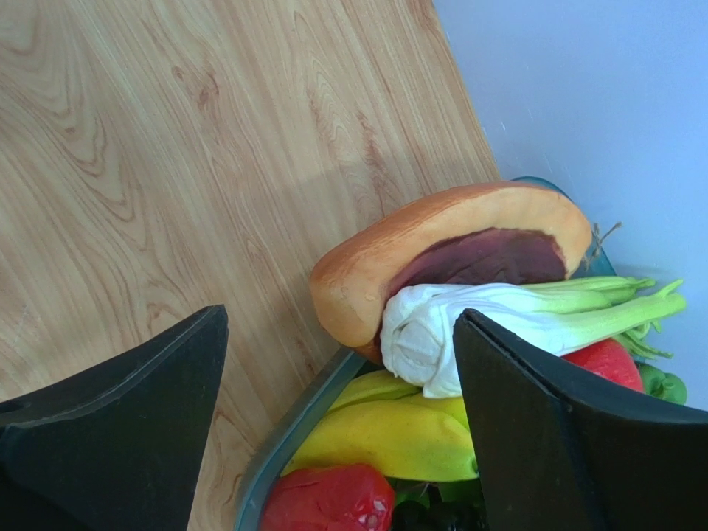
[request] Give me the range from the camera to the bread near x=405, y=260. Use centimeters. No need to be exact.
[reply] Approximately 22 cm
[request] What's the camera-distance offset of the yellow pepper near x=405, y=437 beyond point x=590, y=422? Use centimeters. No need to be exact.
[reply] Approximately 12 cm
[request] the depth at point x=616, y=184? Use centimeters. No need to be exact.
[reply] Approximately 38 cm
